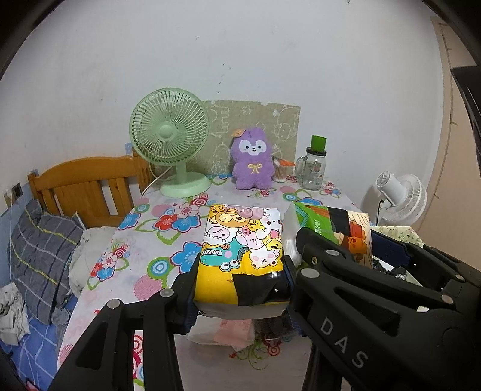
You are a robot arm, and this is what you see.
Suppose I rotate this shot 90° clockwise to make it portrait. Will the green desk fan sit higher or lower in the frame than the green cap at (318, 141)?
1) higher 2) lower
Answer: 1
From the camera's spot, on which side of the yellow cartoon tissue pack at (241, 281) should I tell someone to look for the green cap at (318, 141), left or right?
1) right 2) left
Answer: 1
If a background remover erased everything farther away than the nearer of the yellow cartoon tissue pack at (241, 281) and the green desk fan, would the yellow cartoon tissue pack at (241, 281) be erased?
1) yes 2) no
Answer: 2
